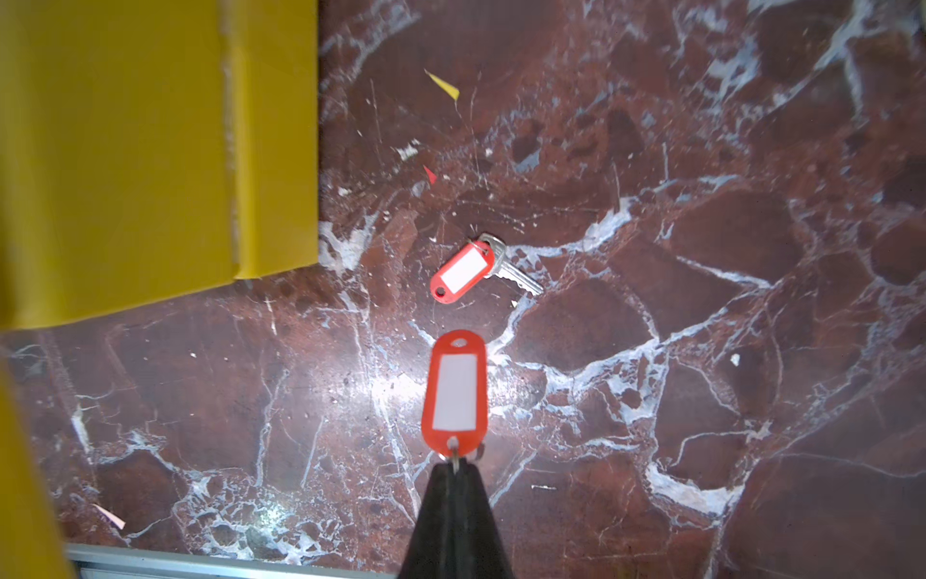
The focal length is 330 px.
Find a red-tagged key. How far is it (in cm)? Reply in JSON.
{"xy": [470, 264], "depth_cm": 21.4}
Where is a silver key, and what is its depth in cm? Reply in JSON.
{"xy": [503, 268], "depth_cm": 21.6}
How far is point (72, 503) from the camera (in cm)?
30.4
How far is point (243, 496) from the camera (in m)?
0.277
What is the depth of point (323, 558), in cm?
27.9
